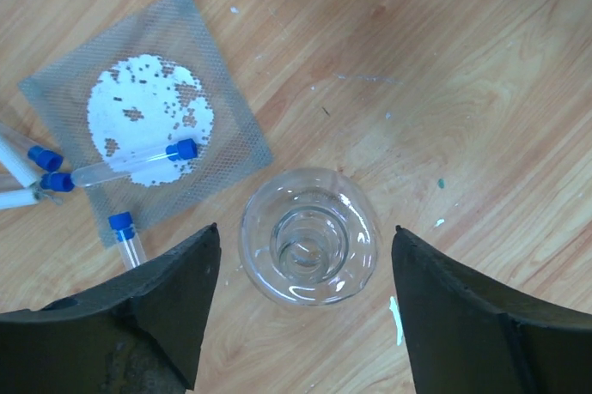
Prompt: As the camera sees it, are both 'the gripper isn't right of the blue cap at pixel (183, 149)' and 'the blue cap at pixel (183, 149) isn't left of the gripper' true?
a. yes
b. no
Response: b

Prompt: If the next step is grabbing the blue cap at pixel (183, 149), which way, right or left in the camera image, should the gripper head?
a. right
b. left
Response: b

